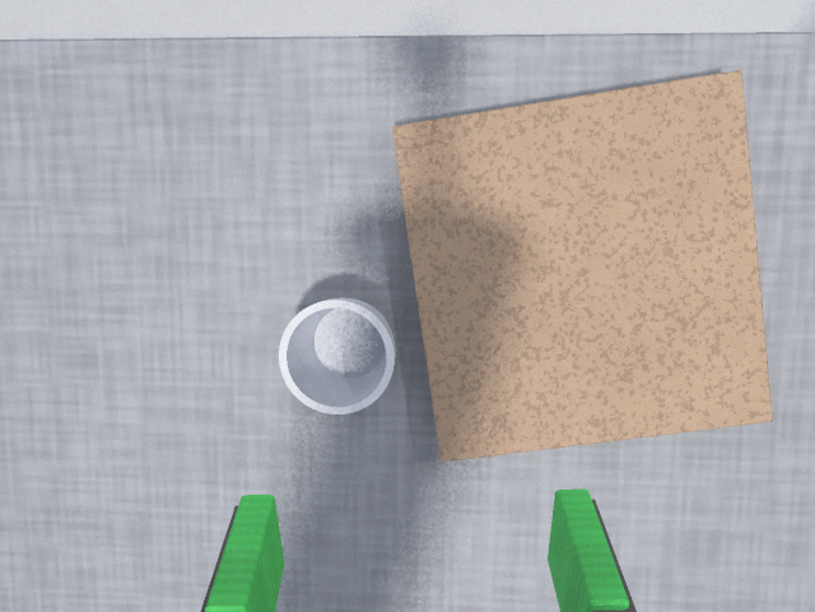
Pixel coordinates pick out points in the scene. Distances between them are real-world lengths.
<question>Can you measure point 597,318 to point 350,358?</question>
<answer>151 mm.</answer>
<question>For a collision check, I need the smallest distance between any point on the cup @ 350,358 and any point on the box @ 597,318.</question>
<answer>16 mm.</answer>
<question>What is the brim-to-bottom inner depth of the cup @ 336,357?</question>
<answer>51 mm.</answer>
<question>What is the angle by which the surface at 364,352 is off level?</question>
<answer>0 degrees.</answer>
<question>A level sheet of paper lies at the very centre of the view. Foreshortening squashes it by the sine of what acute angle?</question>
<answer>83 degrees.</answer>
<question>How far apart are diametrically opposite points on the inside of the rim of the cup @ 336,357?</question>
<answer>55 mm.</answer>
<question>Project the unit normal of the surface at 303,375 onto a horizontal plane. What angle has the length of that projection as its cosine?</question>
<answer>4 degrees.</answer>
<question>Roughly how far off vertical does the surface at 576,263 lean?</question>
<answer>90 degrees.</answer>
